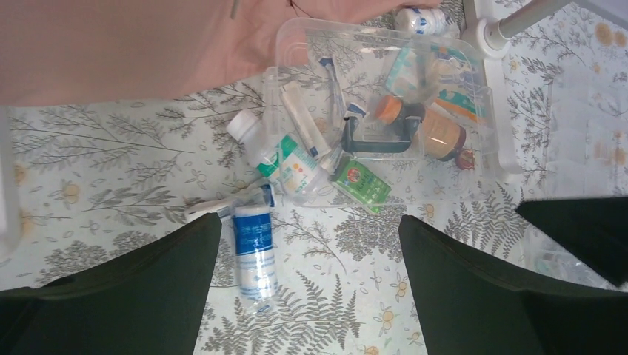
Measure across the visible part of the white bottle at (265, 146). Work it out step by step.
Physical size ~ 9.8 cm
Opposite edges: (234, 117), (315, 192)
Size in pixels = sqrt((315 - 234)**2 + (192 - 117)**2) = 110 px
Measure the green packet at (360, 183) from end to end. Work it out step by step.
Physical size ~ 6.1 cm
Opposite edges: (336, 169), (385, 198)
Size in pixels = sqrt((385 - 336)**2 + (198 - 169)**2) = 57 px
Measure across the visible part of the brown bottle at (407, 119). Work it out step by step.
Physical size ~ 10.3 cm
Opposite edges: (379, 103), (460, 149)
Size in pixels = sqrt((460 - 379)**2 + (149 - 103)**2) = 93 px
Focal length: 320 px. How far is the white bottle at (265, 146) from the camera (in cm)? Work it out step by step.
Depth = focal length * physical size / size in pixels = 320 * 9.8 / 110 = 28.5 cm
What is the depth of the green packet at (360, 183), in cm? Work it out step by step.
Depth = focal length * physical size / size in pixels = 320 * 6.1 / 57 = 34.2 cm
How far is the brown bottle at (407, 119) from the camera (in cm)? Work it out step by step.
Depth = focal length * physical size / size in pixels = 320 * 10.3 / 93 = 35.4 cm
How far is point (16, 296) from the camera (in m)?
0.05
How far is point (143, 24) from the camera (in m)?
0.17
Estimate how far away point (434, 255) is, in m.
0.11
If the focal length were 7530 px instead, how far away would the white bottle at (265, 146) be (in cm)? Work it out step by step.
Depth = focal length * physical size / size in pixels = 7530 * 9.8 / 110 = 670.9 cm
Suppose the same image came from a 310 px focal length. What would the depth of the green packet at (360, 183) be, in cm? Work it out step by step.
Depth = focal length * physical size / size in pixels = 310 * 6.1 / 57 = 33.2 cm
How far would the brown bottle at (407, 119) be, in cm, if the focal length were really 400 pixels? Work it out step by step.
Depth = focal length * physical size / size in pixels = 400 * 10.3 / 93 = 44.3 cm
